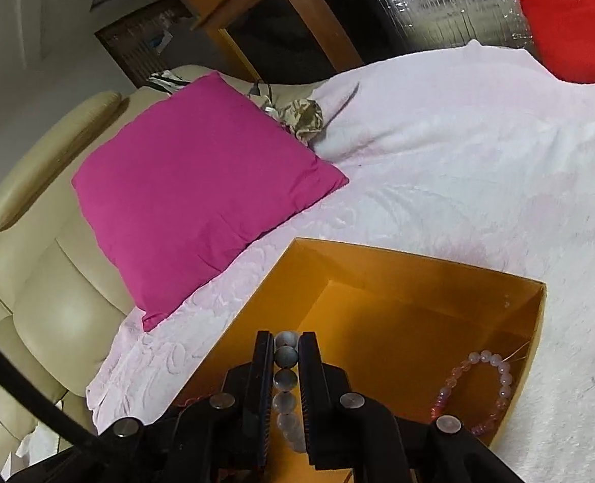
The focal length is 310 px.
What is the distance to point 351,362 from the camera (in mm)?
222

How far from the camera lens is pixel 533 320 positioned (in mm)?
137

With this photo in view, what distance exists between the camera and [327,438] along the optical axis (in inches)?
2.66

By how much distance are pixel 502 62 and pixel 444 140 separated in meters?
0.183

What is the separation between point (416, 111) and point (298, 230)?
0.874 ft

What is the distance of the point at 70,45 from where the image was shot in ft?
9.144

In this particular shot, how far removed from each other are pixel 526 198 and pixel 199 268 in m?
0.422

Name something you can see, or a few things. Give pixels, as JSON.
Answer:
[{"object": "small beaded bracelet", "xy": [490, 378]}]

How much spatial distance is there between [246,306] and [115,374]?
1.218ft

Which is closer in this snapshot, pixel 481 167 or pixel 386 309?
pixel 386 309

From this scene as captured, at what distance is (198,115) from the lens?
49.1cm

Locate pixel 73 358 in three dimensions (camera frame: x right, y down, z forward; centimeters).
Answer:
(-44.6, 23.0, 47.7)

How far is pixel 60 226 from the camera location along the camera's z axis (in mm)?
563

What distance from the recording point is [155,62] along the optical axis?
3.667 m

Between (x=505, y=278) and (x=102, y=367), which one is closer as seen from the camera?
(x=505, y=278)

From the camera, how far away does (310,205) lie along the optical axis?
1.525ft

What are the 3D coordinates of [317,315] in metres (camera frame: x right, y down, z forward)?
(0.018, 0.067, 0.277)

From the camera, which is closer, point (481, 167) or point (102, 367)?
point (481, 167)
